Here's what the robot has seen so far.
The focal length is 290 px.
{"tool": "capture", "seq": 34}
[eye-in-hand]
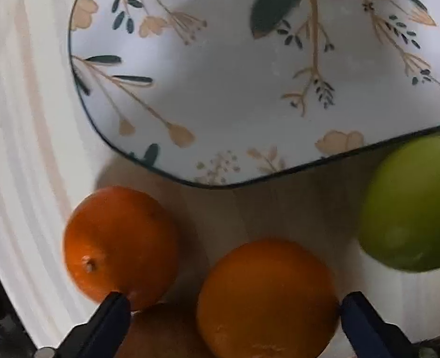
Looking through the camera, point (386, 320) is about 134 mm away.
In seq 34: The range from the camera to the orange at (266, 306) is 101 mm.
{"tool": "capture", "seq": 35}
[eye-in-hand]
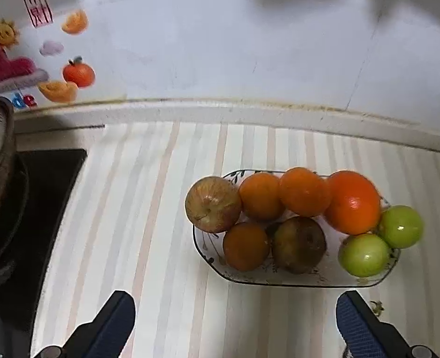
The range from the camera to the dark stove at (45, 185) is 423 mm.
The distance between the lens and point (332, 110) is 441 mm.
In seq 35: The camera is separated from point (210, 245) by 342 mm.
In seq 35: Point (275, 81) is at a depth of 416 mm.
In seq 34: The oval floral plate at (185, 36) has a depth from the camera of 131 mm.
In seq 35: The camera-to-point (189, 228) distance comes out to 376 mm.
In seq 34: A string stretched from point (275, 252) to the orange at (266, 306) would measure 23 mm.
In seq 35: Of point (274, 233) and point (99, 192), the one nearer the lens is point (274, 233).
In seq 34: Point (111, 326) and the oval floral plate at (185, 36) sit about 133 mm from each other.
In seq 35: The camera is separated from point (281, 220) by 363 mm.
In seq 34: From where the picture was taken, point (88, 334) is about 77 mm away.
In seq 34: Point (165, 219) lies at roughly 132 mm from the camera.
